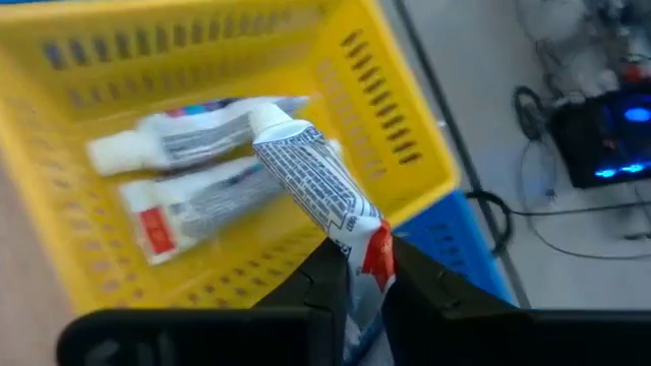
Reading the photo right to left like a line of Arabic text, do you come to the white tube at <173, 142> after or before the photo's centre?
after
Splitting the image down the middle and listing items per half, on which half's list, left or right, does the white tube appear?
left
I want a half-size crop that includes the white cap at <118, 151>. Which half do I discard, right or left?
right
